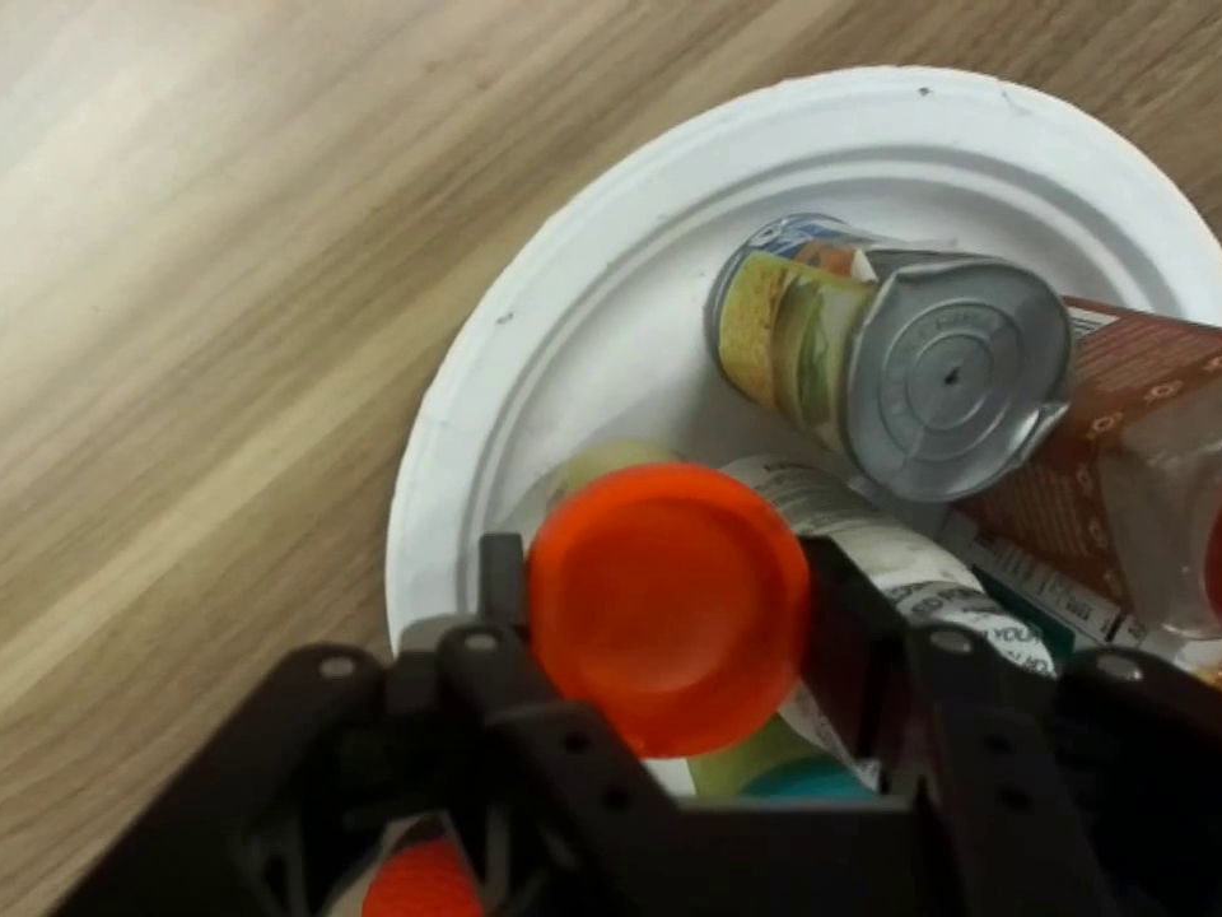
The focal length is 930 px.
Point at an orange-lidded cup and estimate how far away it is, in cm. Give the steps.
Position in the image: (670, 610)
Opposite edges: (669, 454), (669, 759)
Span in the image = 759 - 454 = 305 px
Physical span ≈ 5.2 cm
Distance from the camera = focal length · physical span / span in the image = 930 · 5.2 / 305 = 15.9 cm
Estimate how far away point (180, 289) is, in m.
0.207
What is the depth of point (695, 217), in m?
0.201
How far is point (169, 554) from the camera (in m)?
0.225
